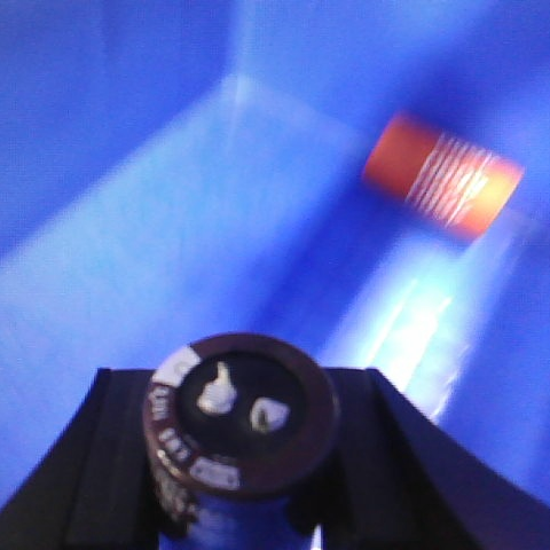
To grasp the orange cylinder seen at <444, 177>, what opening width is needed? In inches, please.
The orange cylinder seen at <444, 177> measures 2 in across.
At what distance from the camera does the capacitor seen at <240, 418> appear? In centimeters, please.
The estimated depth of the capacitor seen at <240, 418> from the camera is 8 cm.
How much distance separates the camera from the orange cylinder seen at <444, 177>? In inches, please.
In camera coordinates, the orange cylinder seen at <444, 177> has a depth of 13 in.
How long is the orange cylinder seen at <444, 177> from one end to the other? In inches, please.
The overall length of the orange cylinder seen at <444, 177> works out to 3 in.
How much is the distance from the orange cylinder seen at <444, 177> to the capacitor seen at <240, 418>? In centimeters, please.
The real-world distance between the orange cylinder seen at <444, 177> and the capacitor seen at <240, 418> is approximately 29 cm.
